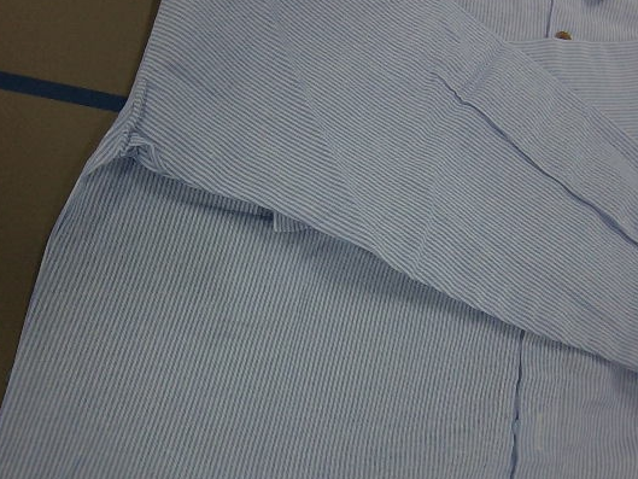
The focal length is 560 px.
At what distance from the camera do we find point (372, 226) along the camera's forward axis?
1.028 ft

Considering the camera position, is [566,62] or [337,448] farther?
[566,62]

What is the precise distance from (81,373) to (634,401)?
310mm

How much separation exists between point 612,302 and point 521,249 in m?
0.065

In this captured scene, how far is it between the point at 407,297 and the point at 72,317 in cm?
17.7

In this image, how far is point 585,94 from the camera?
0.375 m

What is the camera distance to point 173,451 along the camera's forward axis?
273 millimetres

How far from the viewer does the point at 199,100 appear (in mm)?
314

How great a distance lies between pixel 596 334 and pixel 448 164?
0.133m

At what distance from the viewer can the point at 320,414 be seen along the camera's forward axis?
0.960ft

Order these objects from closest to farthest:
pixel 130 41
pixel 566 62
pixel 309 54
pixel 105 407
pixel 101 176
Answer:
pixel 105 407, pixel 101 176, pixel 130 41, pixel 309 54, pixel 566 62

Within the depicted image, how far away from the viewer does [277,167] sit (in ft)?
1.033

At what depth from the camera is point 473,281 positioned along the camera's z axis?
12.74 inches

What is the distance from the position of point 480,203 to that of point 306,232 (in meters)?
0.108

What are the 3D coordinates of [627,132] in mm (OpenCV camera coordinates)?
(205, -71, 375)

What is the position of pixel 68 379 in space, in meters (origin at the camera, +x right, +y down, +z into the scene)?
(-0.122, 0.068, 0.270)

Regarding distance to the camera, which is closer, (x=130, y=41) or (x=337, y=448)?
(x=337, y=448)

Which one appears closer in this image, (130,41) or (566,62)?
(130,41)

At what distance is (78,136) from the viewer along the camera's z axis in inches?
11.72

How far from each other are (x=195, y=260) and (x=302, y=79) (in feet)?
0.411

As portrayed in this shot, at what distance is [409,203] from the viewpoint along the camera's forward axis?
1.066 ft

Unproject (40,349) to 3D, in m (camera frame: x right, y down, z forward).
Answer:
(-0.135, 0.053, 0.271)

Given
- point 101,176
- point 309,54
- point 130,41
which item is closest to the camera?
point 101,176
